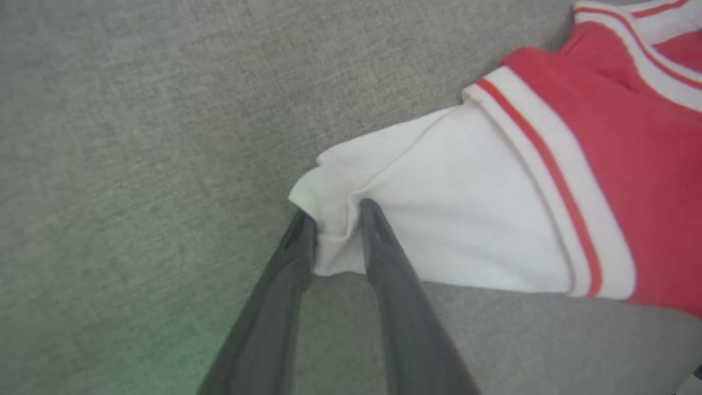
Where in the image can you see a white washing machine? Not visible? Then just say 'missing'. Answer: missing
